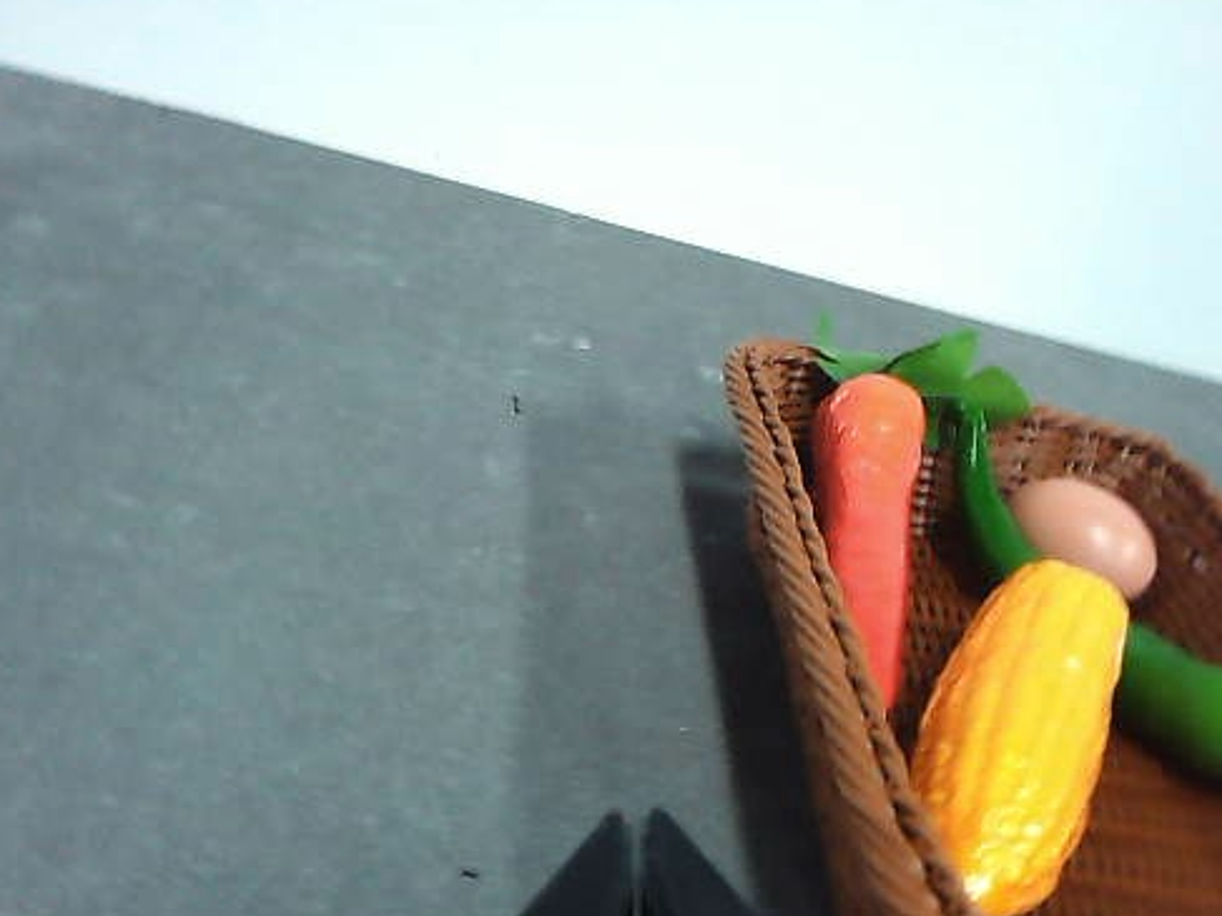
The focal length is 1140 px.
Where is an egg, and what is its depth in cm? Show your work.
Position in the image: (1085, 535)
Edge pixels: (1015, 492), (1158, 565)
Apparent size = √((1158 − 1015)² + (565 − 492)²) = 161 px
Physical size ≈ 5.7 cm
Distance = focal length × physical size ÷ apparent size = 1140 × 5.7 ÷ 161 = 40.4 cm
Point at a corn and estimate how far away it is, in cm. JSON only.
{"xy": [1025, 729], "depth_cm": 28.4}
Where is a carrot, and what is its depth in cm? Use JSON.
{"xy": [871, 505], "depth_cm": 37.0}
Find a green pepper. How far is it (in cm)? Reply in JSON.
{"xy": [1185, 698], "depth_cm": 34.9}
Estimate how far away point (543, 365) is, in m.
0.52
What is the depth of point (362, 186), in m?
0.65
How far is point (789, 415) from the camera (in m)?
0.42
